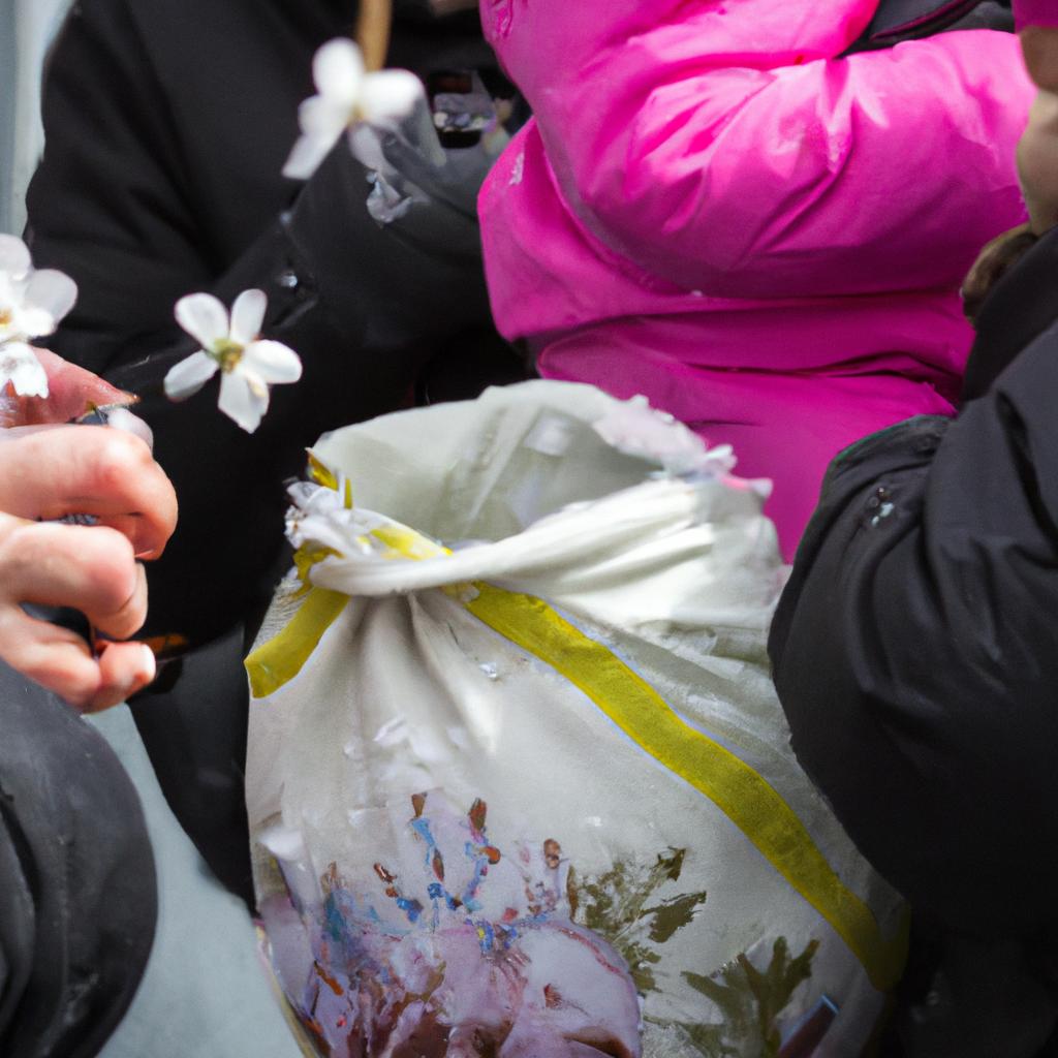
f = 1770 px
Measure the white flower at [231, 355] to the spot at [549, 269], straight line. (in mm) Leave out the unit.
99
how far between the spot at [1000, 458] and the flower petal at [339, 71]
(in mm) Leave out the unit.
242
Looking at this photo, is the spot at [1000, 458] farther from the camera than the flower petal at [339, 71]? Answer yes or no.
No
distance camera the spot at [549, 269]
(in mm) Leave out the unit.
519
